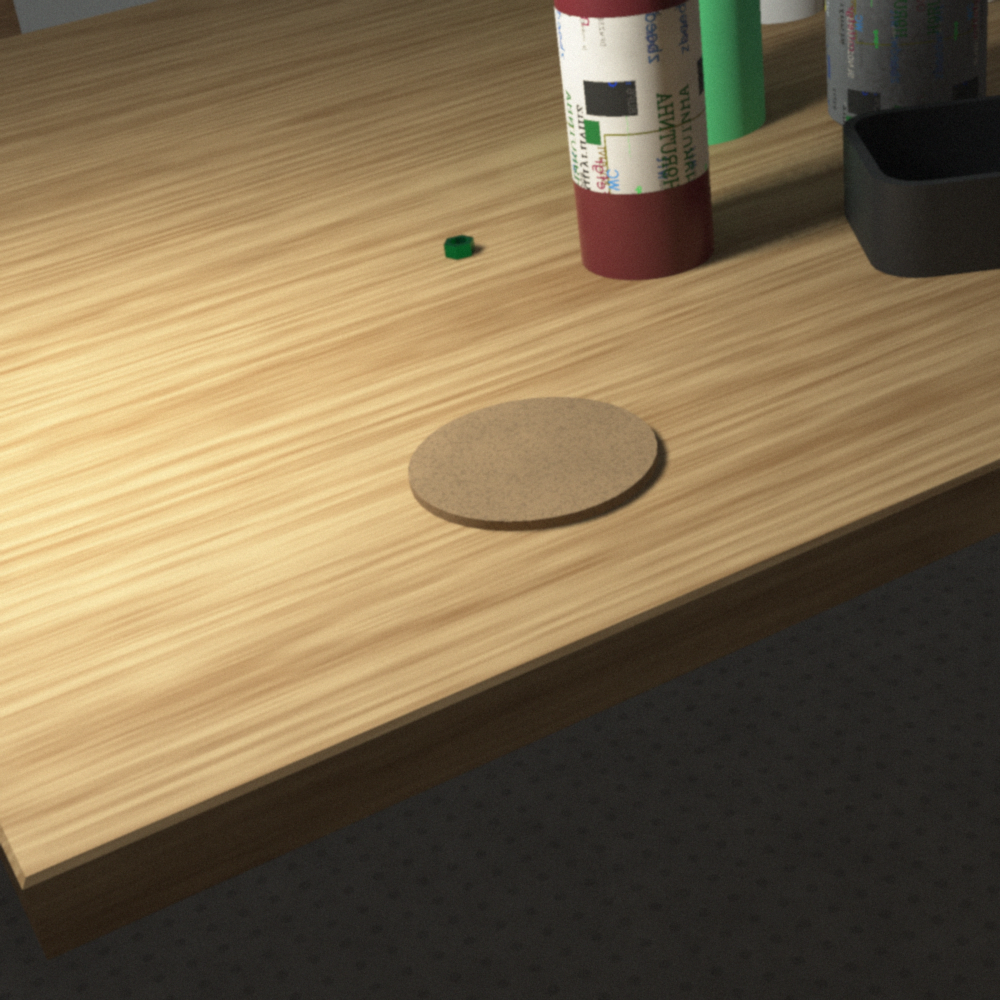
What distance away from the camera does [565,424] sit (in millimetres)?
639

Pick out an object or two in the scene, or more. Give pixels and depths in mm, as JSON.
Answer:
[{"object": "coaster", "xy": [533, 464], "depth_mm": 616}]

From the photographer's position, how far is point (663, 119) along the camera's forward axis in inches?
28.31

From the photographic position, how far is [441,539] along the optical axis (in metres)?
0.588

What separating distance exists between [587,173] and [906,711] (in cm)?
135.8

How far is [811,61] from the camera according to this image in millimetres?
991

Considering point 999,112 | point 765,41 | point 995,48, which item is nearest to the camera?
point 999,112

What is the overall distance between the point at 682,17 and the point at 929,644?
148.7 centimetres

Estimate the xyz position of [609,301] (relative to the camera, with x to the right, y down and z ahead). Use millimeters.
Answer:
(47, -85, 739)

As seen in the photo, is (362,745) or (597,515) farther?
(597,515)

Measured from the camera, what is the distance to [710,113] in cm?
88.3

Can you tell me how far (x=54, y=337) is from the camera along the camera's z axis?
30.68 inches

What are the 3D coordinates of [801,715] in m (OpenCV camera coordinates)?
(0.347, 0.248, 1.989)

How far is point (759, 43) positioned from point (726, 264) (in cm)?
18.8

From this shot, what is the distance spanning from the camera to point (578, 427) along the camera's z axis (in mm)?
636

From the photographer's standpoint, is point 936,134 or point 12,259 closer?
point 936,134

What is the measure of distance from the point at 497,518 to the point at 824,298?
207 mm

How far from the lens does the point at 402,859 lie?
186.1 centimetres
